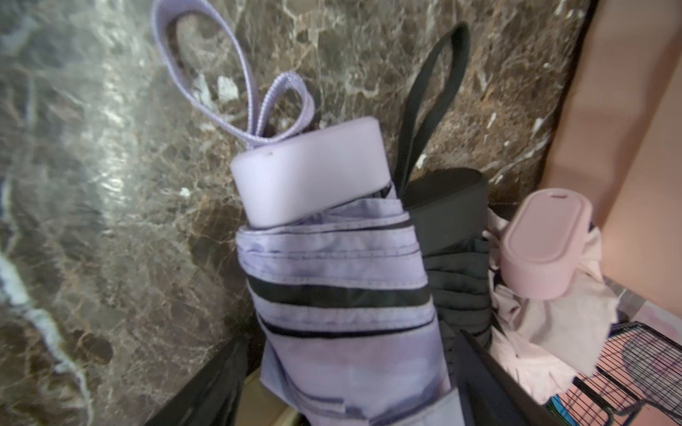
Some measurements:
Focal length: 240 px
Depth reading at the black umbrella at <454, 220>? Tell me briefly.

Roughly 4.1 inches from the viewpoint.

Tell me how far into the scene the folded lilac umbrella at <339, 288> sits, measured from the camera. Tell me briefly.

It's roughly 3.1 inches from the lens.

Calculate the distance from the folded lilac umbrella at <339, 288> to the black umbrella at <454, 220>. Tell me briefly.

I get 2.3 inches.

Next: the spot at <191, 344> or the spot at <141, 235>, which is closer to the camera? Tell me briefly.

Pretty sure it's the spot at <141, 235>.

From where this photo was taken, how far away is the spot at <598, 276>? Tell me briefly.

Maybe 4.7 inches.

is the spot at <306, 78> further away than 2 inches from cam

yes

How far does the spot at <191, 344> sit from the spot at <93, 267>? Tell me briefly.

I'd say 2.1 inches.

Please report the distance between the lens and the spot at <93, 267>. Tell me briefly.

About 3.5 inches.

